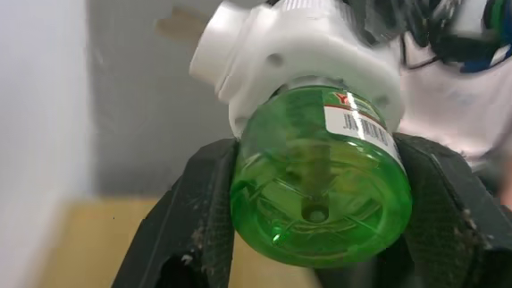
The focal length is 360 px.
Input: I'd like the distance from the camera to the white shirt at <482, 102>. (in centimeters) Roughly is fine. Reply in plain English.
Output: The camera sees the white shirt at <482, 102> at a depth of 94 cm.
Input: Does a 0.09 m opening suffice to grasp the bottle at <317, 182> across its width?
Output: yes
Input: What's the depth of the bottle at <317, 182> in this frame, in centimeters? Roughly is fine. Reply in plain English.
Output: Relative to the camera, the bottle at <317, 182> sits at a depth of 8 cm.
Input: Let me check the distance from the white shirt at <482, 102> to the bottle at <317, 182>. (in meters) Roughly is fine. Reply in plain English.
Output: The direct distance between the white shirt at <482, 102> and the bottle at <317, 182> works out to 1.01 m.
